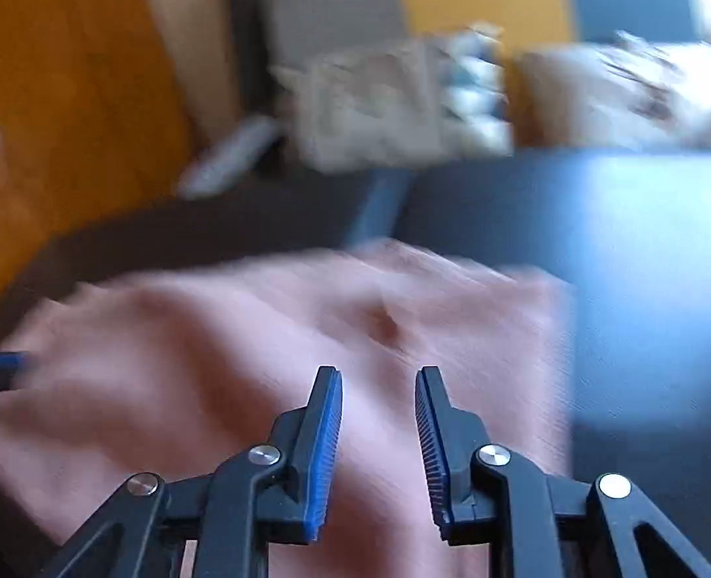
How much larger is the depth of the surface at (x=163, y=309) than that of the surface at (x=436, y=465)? It's 196 mm deeper.
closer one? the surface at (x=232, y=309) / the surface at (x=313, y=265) I'd say the surface at (x=232, y=309).
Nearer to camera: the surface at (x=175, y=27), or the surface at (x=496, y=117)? The surface at (x=496, y=117), by the look of it.
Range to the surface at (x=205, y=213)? Its depth is about 560 mm.
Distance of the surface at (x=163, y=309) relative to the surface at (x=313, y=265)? 121 mm or so.
